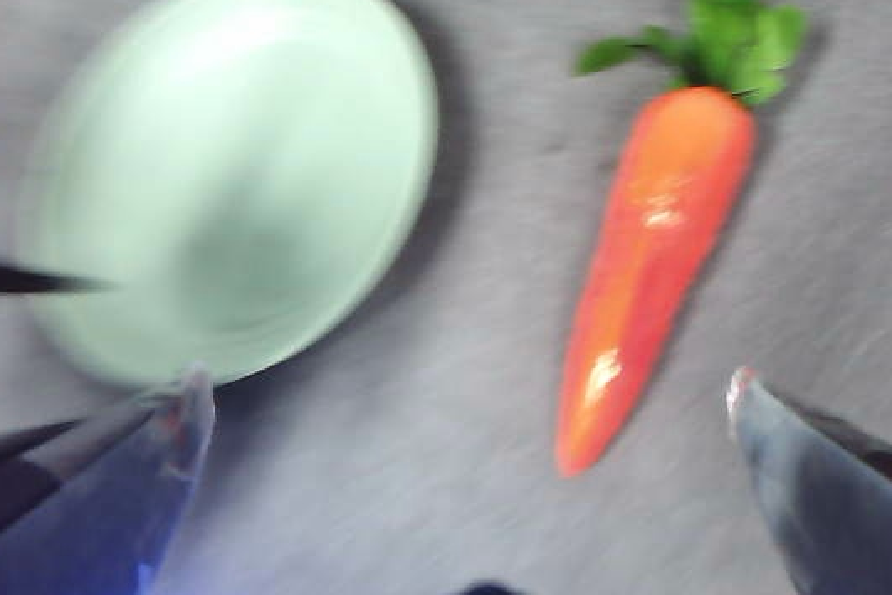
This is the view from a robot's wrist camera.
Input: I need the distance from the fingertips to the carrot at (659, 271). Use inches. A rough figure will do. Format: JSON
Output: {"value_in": 6}
